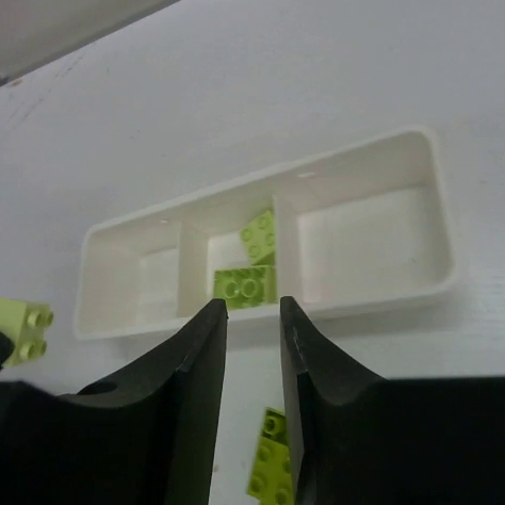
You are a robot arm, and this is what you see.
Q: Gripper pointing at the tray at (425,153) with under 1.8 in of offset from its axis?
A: no
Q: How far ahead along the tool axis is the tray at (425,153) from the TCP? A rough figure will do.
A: 12 cm
